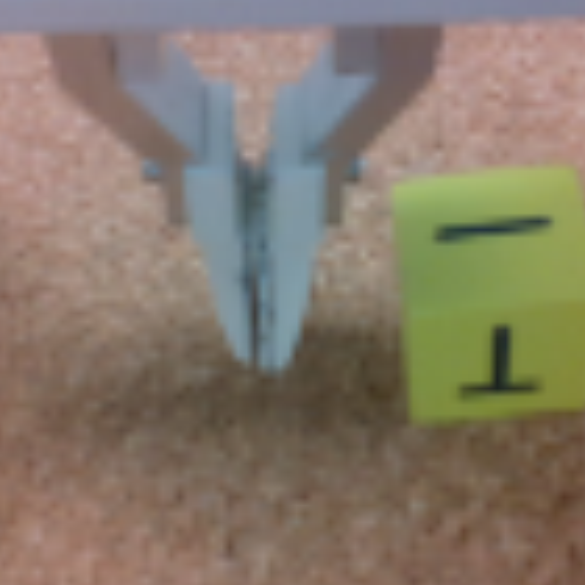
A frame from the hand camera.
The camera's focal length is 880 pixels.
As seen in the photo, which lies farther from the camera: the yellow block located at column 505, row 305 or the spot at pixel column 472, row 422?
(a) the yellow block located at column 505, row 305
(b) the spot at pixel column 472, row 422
b
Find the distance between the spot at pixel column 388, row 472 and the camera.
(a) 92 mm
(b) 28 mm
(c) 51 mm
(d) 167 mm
d
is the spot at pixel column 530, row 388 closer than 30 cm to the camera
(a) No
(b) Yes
b
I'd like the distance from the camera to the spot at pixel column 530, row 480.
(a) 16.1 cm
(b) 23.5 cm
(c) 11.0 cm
a
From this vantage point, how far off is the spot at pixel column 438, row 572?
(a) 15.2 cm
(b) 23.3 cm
a
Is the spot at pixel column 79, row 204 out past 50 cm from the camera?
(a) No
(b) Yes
a
